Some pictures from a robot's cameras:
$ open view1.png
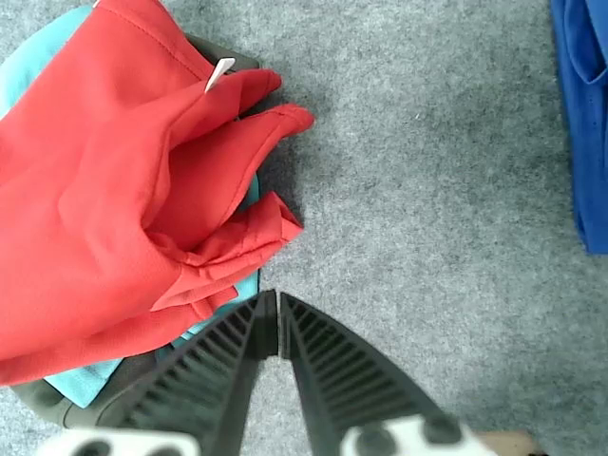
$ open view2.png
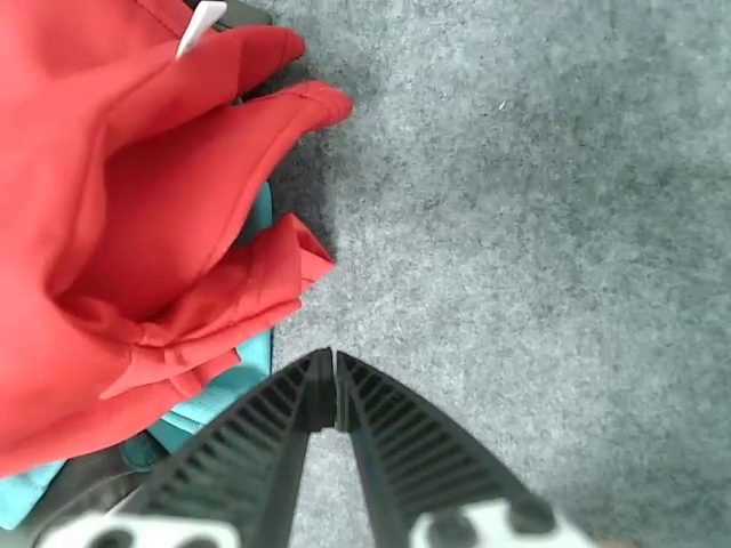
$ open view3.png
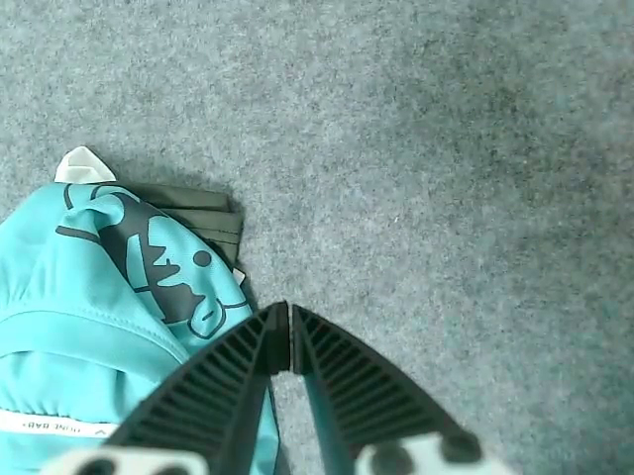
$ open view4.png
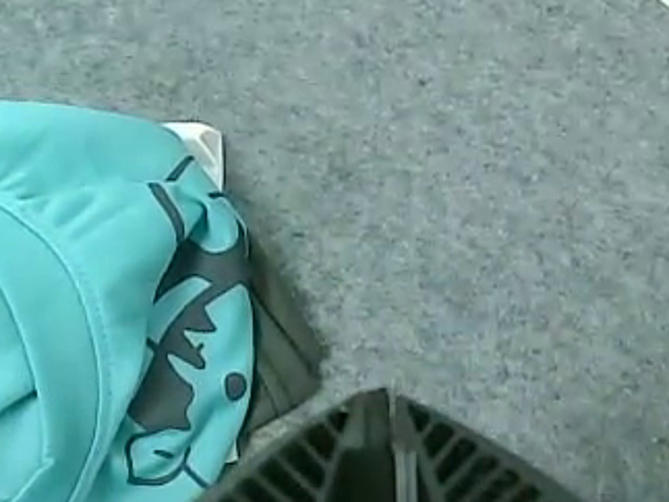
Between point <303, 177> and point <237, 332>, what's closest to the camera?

Between point <237, 332> and point <303, 177>, the nearer to the camera turns out to be point <237, 332>.

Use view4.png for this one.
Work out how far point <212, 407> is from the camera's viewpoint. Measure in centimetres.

Seen from the camera, point <212, 407> lies at a depth of 33.4 centimetres.

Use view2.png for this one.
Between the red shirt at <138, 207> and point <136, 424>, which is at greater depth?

Measured from the camera, the farther of the red shirt at <138, 207> and point <136, 424> is point <136, 424>.

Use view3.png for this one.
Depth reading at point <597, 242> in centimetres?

Along the camera's viewing axis, point <597, 242> is 23.8 centimetres out.

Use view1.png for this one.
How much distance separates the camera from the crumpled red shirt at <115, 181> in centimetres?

The crumpled red shirt at <115, 181> has a depth from the camera of 14.5 centimetres.

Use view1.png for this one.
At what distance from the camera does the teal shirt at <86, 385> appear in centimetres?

The range from the camera to the teal shirt at <86, 385> is 22.0 centimetres.

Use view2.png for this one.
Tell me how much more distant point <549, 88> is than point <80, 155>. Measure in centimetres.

The front-to-back separation from point <80, 155> back to point <549, 88> is 10.3 centimetres.

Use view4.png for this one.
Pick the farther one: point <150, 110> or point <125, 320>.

Ranking point <150, 110> and point <125, 320> by depth, the farther comes out as point <150, 110>.

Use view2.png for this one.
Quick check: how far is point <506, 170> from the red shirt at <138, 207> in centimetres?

The Euclidean distance from point <506, 170> to the red shirt at <138, 207> measures 14.6 centimetres.

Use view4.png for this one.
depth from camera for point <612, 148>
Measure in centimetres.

Relative to the camera, point <612, 148> sits at a depth of 43.6 centimetres.

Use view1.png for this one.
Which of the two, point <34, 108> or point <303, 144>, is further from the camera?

Between point <34, 108> and point <303, 144>, the more distant from the lens is point <303, 144>.

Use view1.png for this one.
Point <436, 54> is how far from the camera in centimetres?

Point <436, 54> sits 25.0 centimetres from the camera.

